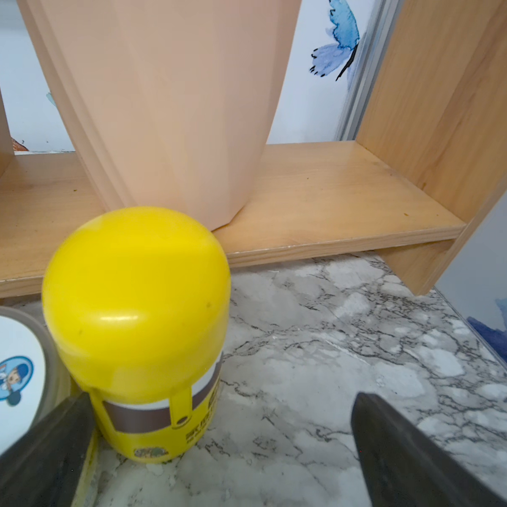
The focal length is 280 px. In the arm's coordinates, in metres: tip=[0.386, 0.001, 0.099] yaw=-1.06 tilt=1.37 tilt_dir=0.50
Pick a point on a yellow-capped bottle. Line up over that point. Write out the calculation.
Yellow-capped bottle: pixel (135, 299)
Going straight down, the gripper lands at: (205, 496)
Offset right in the picture ≈ -0.028 m
Offset up in the picture ≈ 0.019 m
Picture right, in the arm's axes = (cos(yaw), sin(yaw)) = (cos(-1.06), sin(-1.06)) = (0.489, -0.872)
Picture up, in the arm's axes = (-sin(yaw), cos(yaw)) = (0.872, 0.489)
Move = offset right × picture right + offset up × picture up = -0.028 × (0.489, -0.872) + 0.019 × (0.872, 0.489) = (0.003, 0.034) m
Target = tip + move = (0.386, 0.001) + (0.003, 0.034) = (0.389, 0.035) m
Distance to move = √(0.003² + 0.034²) = 0.034 m
Lined up to begin with (within 0.02 m)? 0.034 ≥ 0.02, so no
